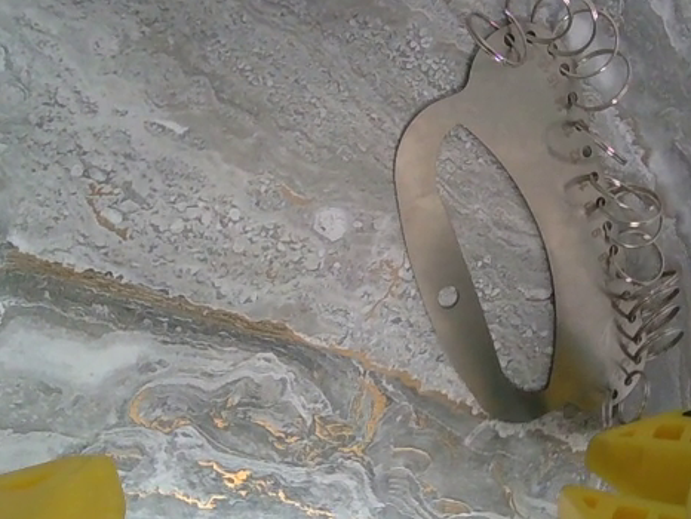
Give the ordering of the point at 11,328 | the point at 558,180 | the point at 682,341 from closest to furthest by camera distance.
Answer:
the point at 11,328 → the point at 558,180 → the point at 682,341

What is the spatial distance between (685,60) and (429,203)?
126 mm

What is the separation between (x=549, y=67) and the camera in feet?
0.655

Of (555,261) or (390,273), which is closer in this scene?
(390,273)

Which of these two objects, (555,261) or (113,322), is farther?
(555,261)

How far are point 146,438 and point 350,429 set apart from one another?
63 mm

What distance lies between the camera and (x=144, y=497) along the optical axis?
17.5 centimetres

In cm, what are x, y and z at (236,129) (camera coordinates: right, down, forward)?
(-3.1, -3.7, 17.0)

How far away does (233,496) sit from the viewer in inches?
7.22

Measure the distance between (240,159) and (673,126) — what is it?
0.170 metres

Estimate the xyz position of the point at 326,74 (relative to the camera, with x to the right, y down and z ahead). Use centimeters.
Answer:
(-0.5, -5.5, 17.6)

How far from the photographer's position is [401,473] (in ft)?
0.661

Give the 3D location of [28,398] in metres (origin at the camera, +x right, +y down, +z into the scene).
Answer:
(-0.085, 0.037, 0.162)

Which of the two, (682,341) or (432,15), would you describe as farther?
(682,341)

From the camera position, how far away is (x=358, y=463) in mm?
196

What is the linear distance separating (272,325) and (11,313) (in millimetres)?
69

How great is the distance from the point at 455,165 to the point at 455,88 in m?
0.025

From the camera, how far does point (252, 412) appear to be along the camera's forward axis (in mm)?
182

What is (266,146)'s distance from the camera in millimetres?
173

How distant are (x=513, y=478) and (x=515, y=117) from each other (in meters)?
0.135

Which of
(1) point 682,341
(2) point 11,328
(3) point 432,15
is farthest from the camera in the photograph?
(1) point 682,341

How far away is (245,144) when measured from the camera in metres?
0.171

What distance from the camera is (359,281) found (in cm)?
18.8
